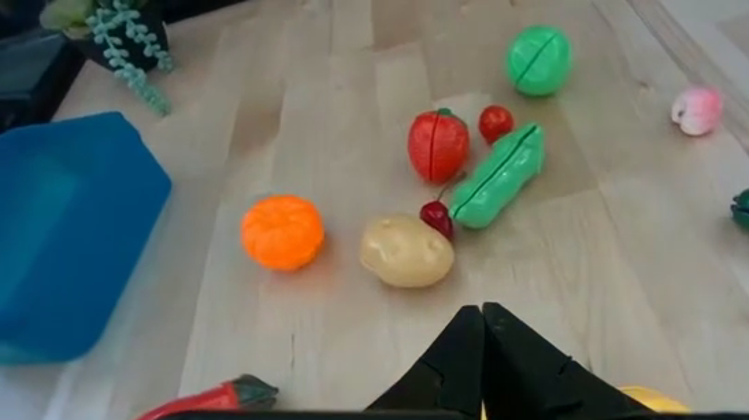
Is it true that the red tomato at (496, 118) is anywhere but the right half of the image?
no

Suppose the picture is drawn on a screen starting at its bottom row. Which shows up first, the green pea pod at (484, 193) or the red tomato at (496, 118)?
the green pea pod

